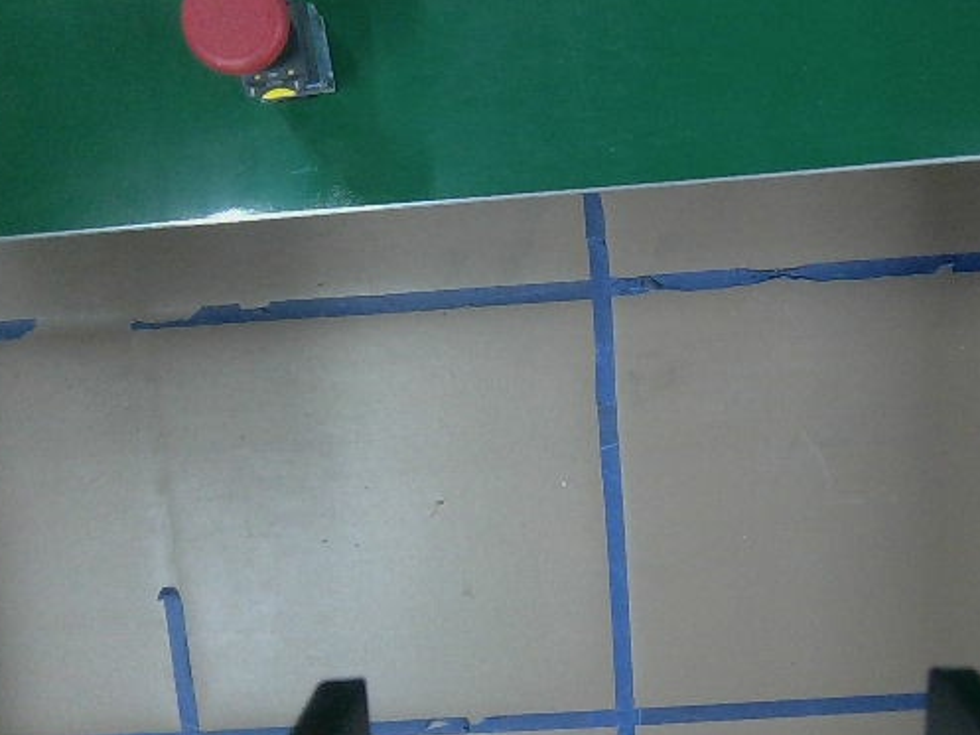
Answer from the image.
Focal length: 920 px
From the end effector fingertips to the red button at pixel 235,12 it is 295 millimeters.
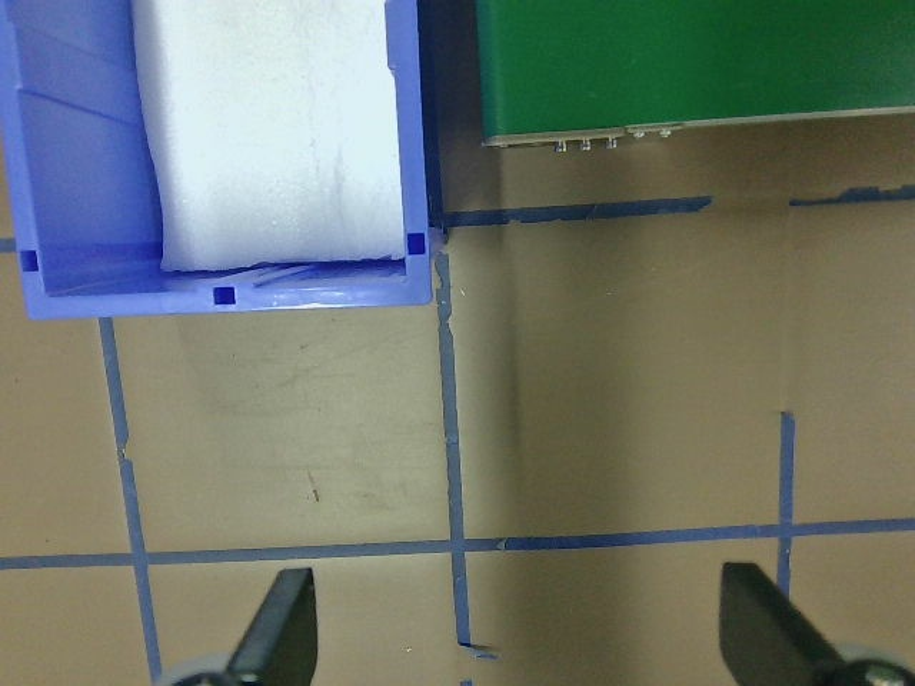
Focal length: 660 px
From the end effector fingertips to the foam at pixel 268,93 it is 354 millimeters.
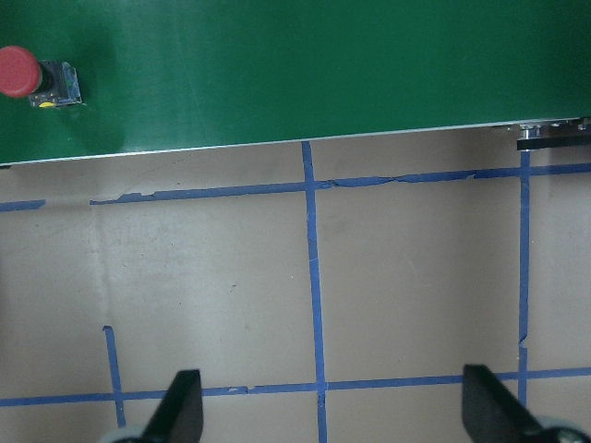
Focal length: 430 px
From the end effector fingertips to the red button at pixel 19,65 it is 345 millimeters.
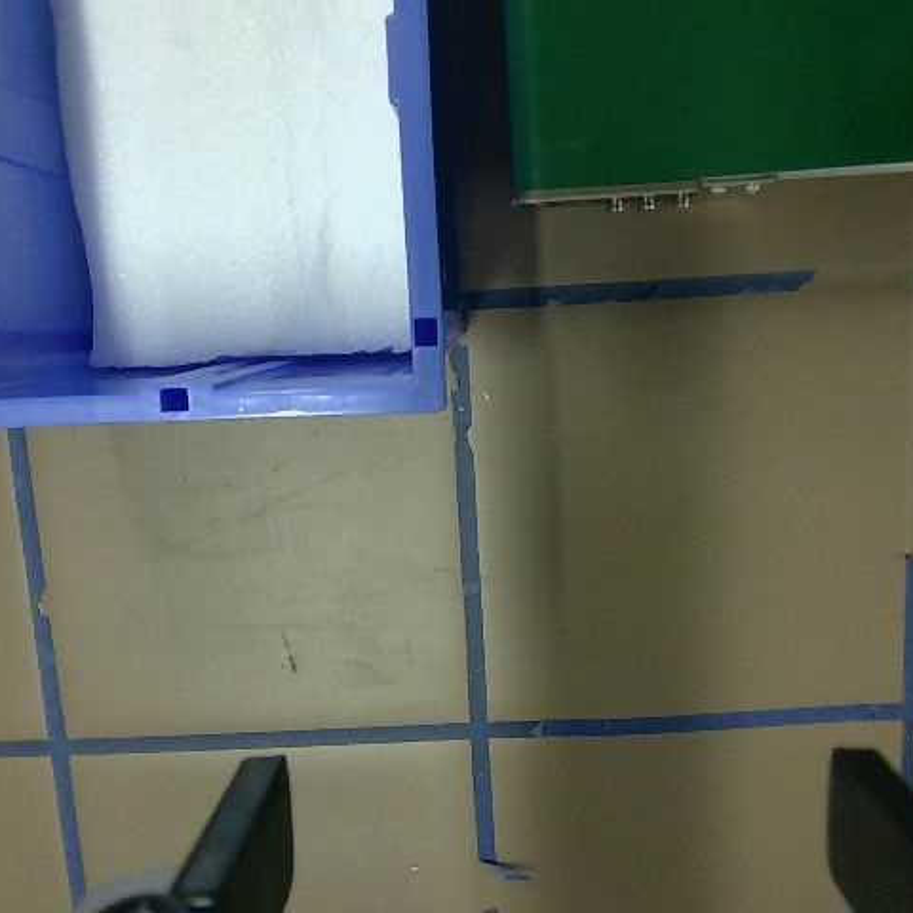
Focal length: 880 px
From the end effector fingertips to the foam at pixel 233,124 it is 359 millimeters.
